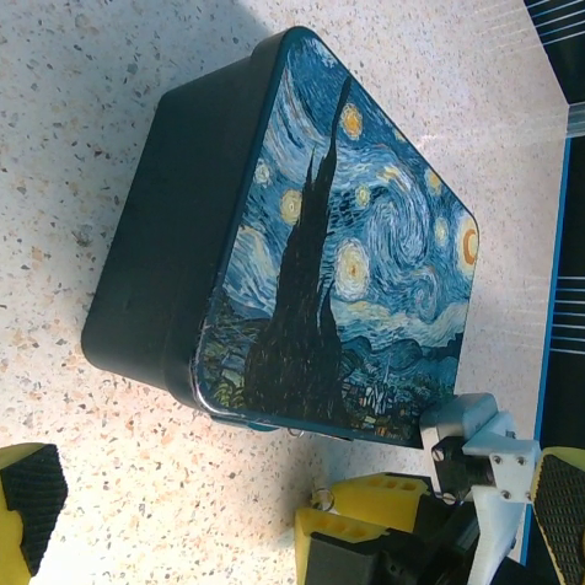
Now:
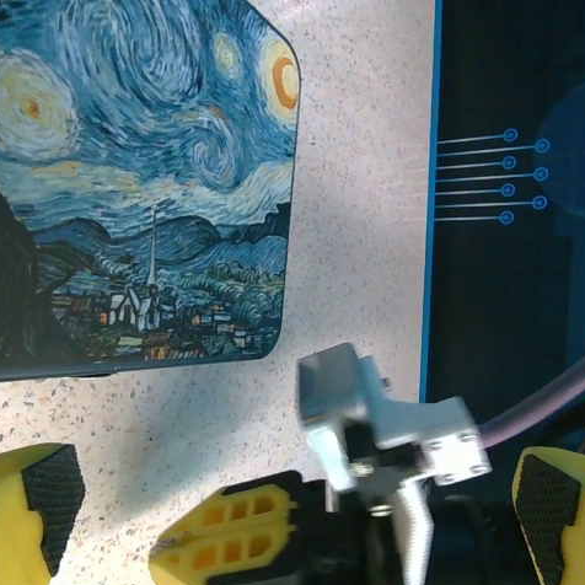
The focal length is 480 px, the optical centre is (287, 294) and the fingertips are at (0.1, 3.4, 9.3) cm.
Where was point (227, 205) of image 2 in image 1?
[429, 332]
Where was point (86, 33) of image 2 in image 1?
[380, 226]
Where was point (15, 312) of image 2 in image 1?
[328, 390]
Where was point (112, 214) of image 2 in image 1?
[374, 334]
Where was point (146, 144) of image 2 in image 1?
[396, 290]
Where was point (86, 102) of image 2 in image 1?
[374, 266]
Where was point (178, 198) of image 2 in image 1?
[405, 326]
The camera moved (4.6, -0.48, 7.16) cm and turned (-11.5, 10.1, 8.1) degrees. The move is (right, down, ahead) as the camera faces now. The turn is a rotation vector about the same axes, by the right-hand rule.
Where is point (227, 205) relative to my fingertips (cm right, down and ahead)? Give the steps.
Match in image 1: (429, 332)
Lens distortion: small
With the camera's turn undone = (429, 332) rotated by (11.5, -10.1, -8.1) degrees = (338, 222)
Parallax in x = 338 - 227 = 111 px
Pixels from centre = 338 - 287 = 51 px
Depth = (focal length · move right - pixels from centre · move ahead) / parallax = (480 · 4.6 - 51 · 7.16) / 111 = (2208 - 365.16) / 111 = 1842.84 / 111 = 16.6 cm
Right of the camera = (x - centre x) · depth / focal length = (227 - 287) · 16.6 / 480 = -2.1 cm
Down from the camera = (y - centre y) · depth / focal length = (205 - 294) · 16.6 / 480 = -3.1 cm
From the fingertips = (right, down, depth) - fingertips = (-2.1, -3.1, 16.6) - (0.1, 3.4, 9.3) = (-2.2, -6.5, 7.3) cm
Between the fingers? no
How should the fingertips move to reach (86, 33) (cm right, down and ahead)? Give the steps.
Match in image 1: (380, 226)
Lens distortion: small
With the camera's turn undone = (380, 226) rotated by (11.5, -10.1, -8.1) degrees = (279, 118)
Parallax in x = 279 - 86 = 193 px
Pixels from centre = 279 - 287 = -8 px
Depth = (focal length · move right - pixels from centre · move ahead) / parallax = (480 · 4.6 - (-8) · 7.16) / 193 = (2208 - (-57.28)) / 193 = 2265.28 / 193 = 11.7 cm
Right of the camera = (x - centre x) · depth / focal length = (86 - 287) · 11.7 / 480 = -4.9 cm
Down from the camera = (y - centre y) · depth / focal length = (33 - 294) · 11.7 / 480 = -6.4 cm
From the fingertips = (right, down, depth) - fingertips = (-4.9, -6.4, 11.7) - (0.1, 3.4, 9.3) = (-5.0, -9.8, 2.4) cm
Between the fingers? no
